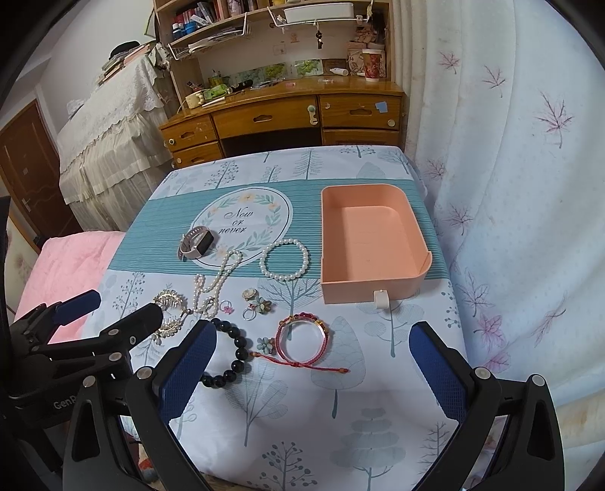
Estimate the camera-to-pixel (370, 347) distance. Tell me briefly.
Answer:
It's about 8.5 in away.
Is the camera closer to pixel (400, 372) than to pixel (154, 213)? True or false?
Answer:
true
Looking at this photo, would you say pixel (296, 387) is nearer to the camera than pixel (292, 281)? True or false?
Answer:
true
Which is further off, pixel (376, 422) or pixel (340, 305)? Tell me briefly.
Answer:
Pixel (340, 305) is the more distant one.
